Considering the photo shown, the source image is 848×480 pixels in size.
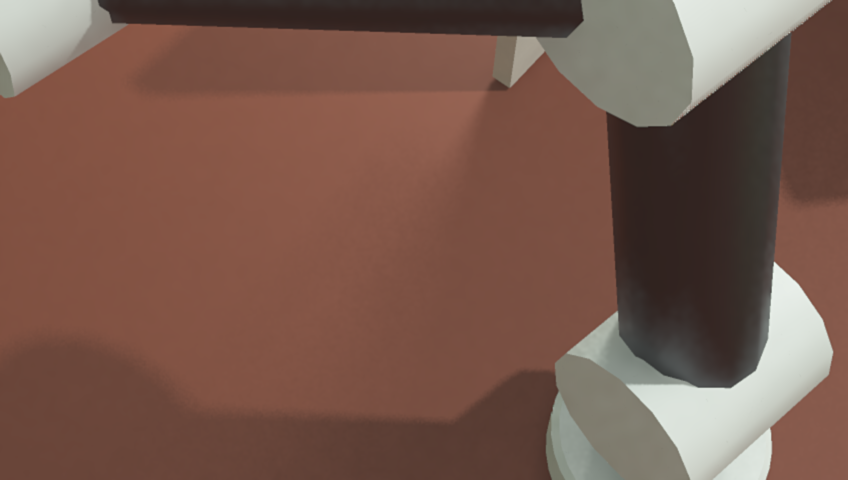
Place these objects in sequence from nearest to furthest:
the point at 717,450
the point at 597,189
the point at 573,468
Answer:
the point at 717,450, the point at 573,468, the point at 597,189

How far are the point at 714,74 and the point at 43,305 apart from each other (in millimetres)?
500

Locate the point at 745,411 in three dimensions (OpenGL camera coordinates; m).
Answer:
(0.149, -0.080, -0.687)

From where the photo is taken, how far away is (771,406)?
696 millimetres

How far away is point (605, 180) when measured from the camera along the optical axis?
915mm

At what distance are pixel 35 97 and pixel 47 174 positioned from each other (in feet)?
0.19

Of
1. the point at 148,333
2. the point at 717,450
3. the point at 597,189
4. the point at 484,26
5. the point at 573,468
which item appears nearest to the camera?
the point at 484,26

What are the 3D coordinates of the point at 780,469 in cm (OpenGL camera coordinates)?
(20.0, -12.9, -82.8)

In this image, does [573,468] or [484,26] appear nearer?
[484,26]

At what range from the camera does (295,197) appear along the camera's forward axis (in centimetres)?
90.2

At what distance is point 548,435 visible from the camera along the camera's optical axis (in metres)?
0.82

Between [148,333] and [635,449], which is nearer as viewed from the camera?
[635,449]

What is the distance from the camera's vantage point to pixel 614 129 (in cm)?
57.6

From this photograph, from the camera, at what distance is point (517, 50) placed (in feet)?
2.98

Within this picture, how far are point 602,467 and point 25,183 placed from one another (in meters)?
0.39

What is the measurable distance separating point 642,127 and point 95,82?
484 mm

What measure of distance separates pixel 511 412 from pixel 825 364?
195 mm

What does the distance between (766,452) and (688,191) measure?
0.27 metres

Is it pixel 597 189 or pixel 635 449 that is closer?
pixel 635 449

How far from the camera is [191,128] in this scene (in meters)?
0.92

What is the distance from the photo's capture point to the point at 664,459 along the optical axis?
2.256 feet

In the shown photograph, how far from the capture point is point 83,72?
0.94m

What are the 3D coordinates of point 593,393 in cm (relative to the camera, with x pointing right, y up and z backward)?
(8.1, -7.4, -70.8)
